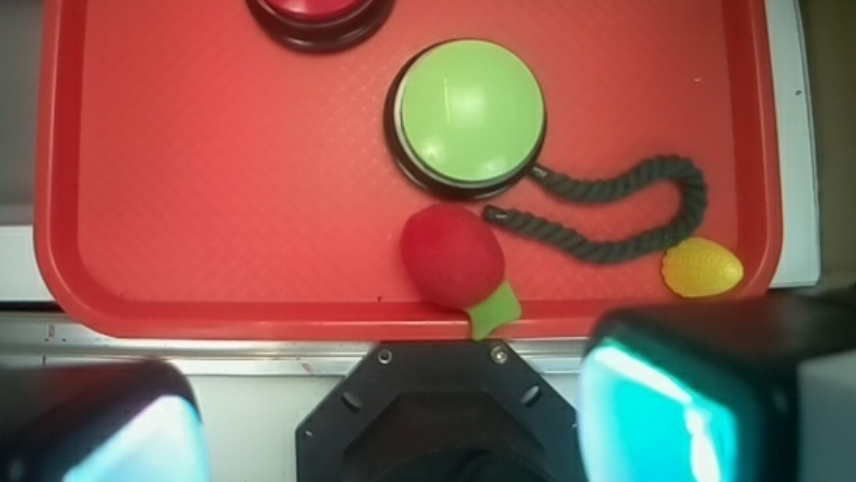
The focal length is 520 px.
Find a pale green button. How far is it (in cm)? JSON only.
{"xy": [471, 105], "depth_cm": 25.6}
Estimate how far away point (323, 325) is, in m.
0.267
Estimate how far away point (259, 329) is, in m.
0.268
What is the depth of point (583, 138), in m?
0.290
